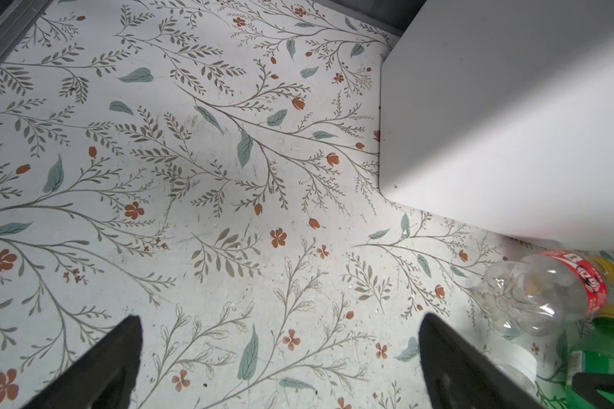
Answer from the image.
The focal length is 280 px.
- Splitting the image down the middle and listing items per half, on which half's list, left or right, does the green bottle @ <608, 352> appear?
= right
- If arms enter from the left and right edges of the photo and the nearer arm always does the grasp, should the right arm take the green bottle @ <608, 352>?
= yes
